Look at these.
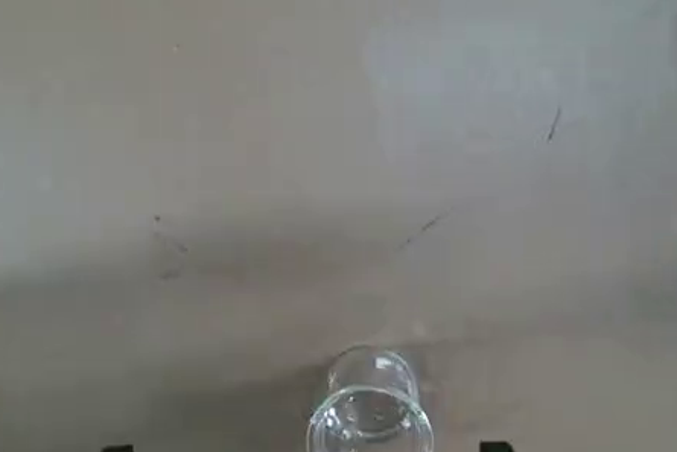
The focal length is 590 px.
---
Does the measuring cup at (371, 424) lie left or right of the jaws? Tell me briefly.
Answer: Looks like right.
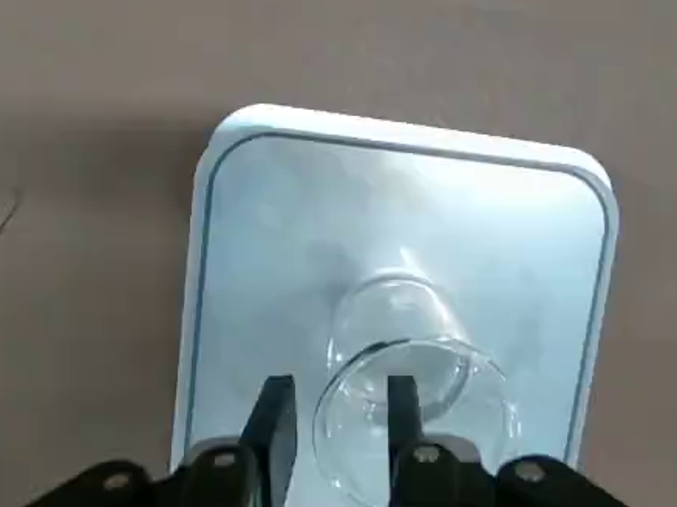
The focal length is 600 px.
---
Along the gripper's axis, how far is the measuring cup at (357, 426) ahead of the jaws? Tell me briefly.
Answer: About 3.9 centimetres, forward only.
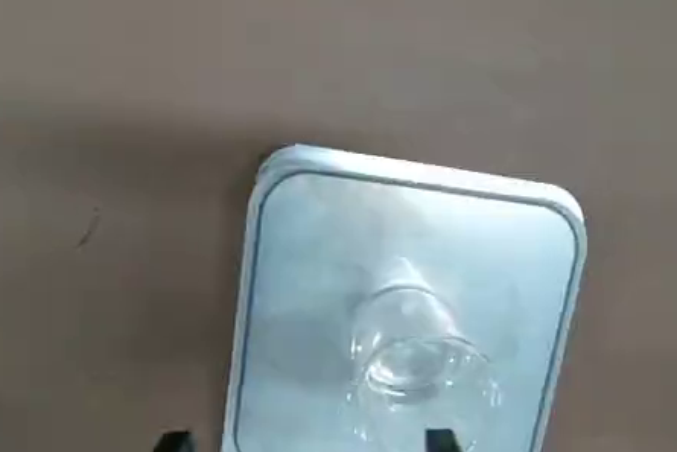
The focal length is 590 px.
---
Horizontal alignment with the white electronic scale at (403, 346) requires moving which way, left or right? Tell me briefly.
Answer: Right, I think.
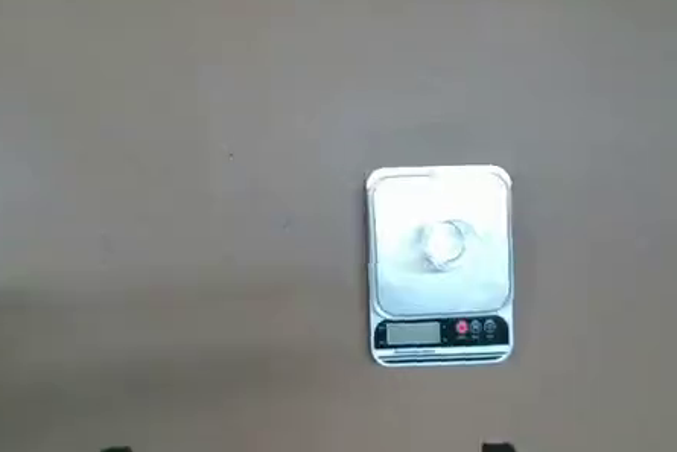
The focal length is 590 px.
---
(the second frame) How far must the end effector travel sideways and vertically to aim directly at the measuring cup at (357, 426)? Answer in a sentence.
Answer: 0.2 centimetres right and 2.7 centimetres down should do it.
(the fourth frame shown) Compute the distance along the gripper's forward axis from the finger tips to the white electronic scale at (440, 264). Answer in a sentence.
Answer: It's 43.4 centimetres.
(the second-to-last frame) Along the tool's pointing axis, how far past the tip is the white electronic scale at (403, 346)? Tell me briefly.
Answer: 10.0 centimetres or so.
